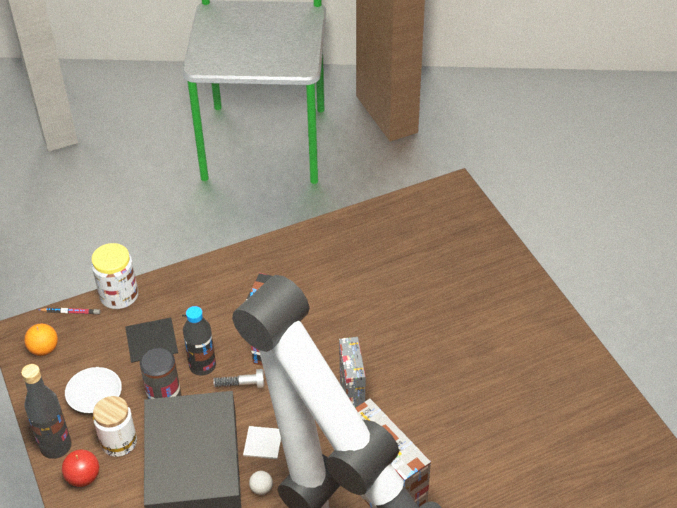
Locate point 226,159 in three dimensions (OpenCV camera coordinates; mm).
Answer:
(-393, -331, 4055)

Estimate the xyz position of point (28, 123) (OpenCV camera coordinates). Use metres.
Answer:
(-1.130, -0.474, 4.202)

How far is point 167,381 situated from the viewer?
216.7cm

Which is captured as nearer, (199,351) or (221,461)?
(221,461)

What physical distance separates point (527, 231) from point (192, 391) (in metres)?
1.817

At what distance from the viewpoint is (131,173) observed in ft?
13.169

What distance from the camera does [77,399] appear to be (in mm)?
2248

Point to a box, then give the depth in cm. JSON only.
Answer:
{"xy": [191, 452], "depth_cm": 208.7}

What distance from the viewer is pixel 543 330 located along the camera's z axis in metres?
2.359

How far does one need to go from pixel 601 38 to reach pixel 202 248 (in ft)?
5.566

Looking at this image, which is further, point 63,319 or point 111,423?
point 63,319

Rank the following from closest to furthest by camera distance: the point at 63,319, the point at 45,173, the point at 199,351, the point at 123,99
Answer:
the point at 199,351
the point at 63,319
the point at 45,173
the point at 123,99

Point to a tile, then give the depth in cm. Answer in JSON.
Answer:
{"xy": [262, 442], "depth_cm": 217.5}

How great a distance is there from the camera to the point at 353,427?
166.9cm

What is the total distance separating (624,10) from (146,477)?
2835mm

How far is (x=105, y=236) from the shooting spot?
3.808m

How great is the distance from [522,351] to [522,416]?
161mm

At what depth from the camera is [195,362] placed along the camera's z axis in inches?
89.00

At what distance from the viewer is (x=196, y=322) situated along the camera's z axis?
2.194 m
